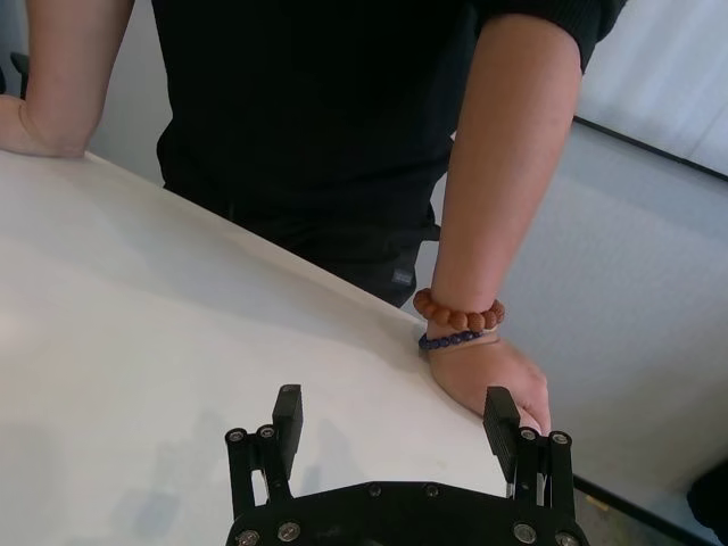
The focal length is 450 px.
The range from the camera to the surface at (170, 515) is 19 centimetres.
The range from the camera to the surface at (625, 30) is 96 centimetres.
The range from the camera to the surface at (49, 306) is 28 centimetres.
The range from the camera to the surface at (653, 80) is 98 centimetres.
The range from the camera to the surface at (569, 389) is 133 centimetres.
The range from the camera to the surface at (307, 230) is 49 centimetres.
